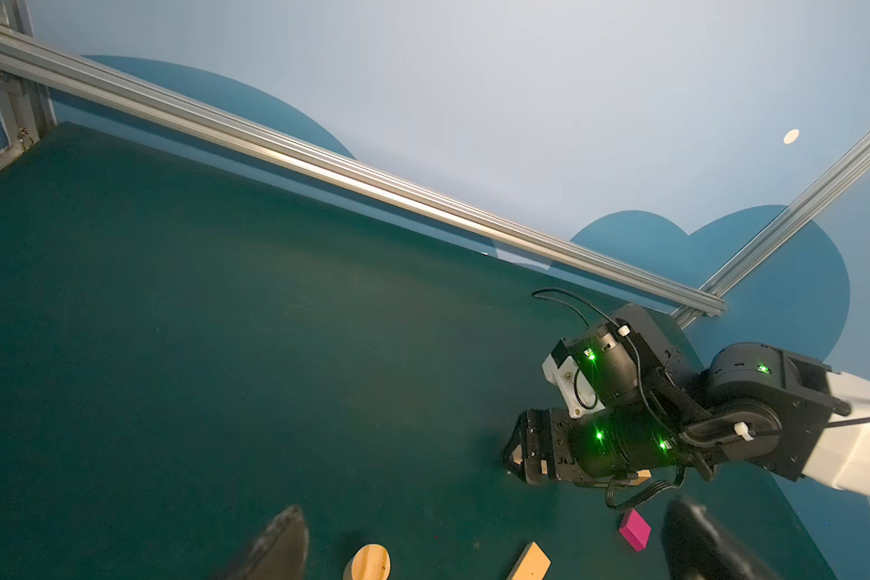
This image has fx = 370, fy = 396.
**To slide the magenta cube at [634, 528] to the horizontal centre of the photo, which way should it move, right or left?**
left

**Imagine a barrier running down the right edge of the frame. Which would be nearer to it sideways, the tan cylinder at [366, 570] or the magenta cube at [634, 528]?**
the magenta cube

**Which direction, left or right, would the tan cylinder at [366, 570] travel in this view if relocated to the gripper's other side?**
right

